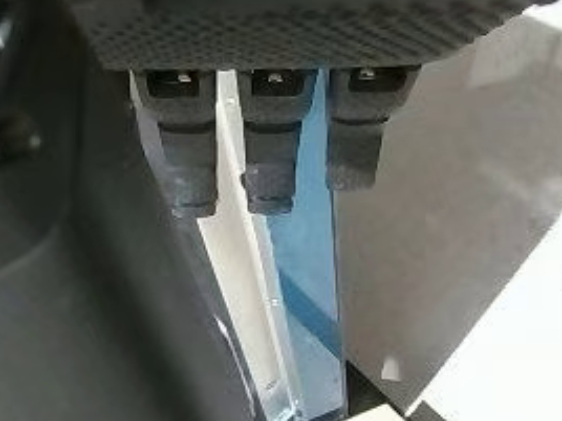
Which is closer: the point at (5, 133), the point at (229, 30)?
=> I'd say the point at (5, 133).
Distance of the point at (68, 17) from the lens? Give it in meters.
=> The camera is 0.059 m from the point at (68, 17).
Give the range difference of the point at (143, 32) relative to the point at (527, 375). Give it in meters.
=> -0.713 m, approximately.
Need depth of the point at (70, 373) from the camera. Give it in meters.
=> It's 0.060 m away.
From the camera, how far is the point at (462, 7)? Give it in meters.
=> About 0.079 m.
